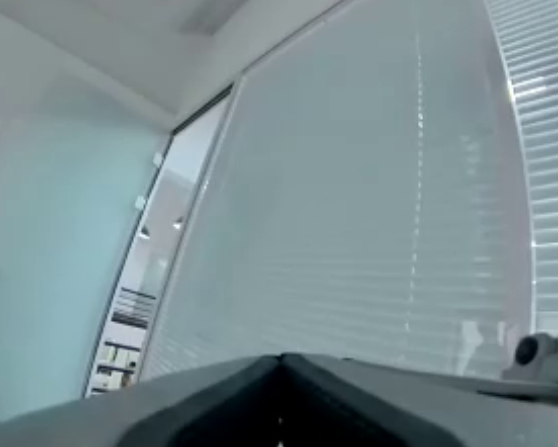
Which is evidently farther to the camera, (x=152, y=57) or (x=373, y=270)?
(x=152, y=57)

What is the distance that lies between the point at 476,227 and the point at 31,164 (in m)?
2.209

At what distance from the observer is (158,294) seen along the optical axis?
1.170 metres

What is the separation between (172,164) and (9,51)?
1.472 meters

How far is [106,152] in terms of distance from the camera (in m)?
1.901

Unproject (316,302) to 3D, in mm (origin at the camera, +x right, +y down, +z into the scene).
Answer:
(78, 166, 629)

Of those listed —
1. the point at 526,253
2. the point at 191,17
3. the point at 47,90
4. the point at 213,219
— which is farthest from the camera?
the point at 191,17

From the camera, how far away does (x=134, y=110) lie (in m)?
2.053

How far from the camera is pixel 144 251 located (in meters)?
2.263

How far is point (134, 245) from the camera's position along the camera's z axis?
1.998 m

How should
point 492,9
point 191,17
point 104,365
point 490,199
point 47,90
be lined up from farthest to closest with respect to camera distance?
point 191,17 → point 104,365 → point 47,90 → point 492,9 → point 490,199

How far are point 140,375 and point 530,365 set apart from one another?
4.127 feet

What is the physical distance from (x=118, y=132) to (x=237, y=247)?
1.625 m

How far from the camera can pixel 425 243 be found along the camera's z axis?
1.638 ft

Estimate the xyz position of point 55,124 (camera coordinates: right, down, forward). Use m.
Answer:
(-1.469, -0.636, 1.679)

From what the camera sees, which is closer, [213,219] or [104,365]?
[213,219]

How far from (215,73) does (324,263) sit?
1.774m

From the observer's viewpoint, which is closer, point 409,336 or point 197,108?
point 409,336

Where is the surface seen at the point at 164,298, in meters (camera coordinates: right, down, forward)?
(-0.447, 0.297, 1.146)

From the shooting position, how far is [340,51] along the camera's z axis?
3.019 feet

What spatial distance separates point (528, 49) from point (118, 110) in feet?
7.558

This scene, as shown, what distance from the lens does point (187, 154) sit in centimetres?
239.3

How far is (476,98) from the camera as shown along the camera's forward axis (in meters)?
0.508
